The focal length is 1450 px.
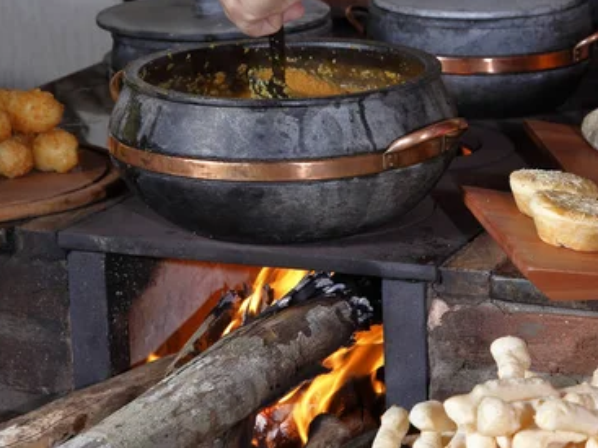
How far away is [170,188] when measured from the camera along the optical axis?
9.05 ft

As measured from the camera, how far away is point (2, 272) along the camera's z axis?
3.04 m

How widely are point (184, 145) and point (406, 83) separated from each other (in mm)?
434

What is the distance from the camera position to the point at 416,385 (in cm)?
270

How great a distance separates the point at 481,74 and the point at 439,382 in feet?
3.28

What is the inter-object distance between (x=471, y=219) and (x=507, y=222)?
0.27 meters

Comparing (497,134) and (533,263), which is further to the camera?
(497,134)

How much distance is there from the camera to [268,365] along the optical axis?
261 cm

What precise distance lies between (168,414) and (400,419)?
41cm

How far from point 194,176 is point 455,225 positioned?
0.55 m

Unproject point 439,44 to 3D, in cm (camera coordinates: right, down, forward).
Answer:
(33, -43, 344)

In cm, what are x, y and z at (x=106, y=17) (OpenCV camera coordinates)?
(-48, -51, 363)

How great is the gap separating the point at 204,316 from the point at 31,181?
19.8 inches

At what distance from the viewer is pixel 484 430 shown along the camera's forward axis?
186cm

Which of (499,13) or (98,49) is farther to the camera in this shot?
(98,49)

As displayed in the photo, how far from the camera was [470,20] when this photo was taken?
3.40 metres

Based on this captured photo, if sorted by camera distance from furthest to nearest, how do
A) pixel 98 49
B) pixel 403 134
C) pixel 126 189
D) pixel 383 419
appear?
pixel 98 49 → pixel 126 189 → pixel 403 134 → pixel 383 419

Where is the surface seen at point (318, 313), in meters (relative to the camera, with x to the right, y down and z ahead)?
(0.04, 0.17, 2.80)

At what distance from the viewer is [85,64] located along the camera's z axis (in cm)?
565

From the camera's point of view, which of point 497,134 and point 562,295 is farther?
point 497,134

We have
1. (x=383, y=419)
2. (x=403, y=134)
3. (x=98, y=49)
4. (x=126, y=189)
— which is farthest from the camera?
(x=98, y=49)

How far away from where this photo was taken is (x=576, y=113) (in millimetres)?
3577

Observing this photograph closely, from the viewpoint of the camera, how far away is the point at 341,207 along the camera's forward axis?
2.74 meters
